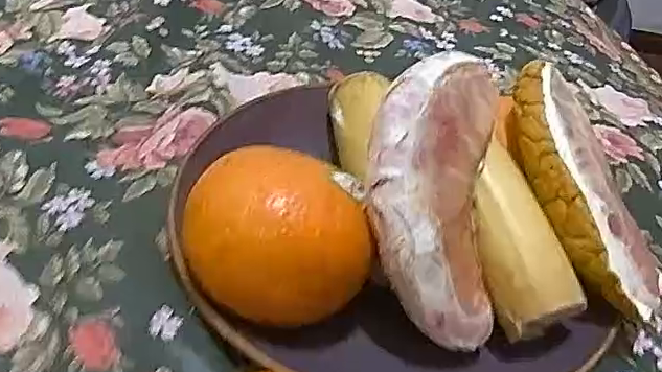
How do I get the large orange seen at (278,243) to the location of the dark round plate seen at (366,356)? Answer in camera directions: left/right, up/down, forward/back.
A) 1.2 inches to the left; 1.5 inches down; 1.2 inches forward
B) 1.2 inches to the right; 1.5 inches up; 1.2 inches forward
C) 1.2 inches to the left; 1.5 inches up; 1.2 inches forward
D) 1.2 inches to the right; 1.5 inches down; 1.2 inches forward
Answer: D
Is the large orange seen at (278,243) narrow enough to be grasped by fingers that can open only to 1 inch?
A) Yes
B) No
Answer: B
